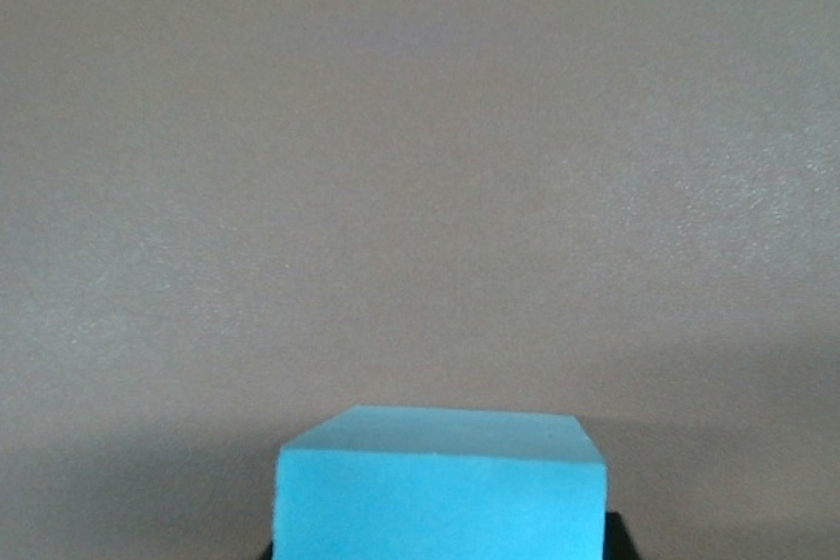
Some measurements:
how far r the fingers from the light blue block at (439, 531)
The fingertips are 0.062 m from the light blue block at (439, 531).
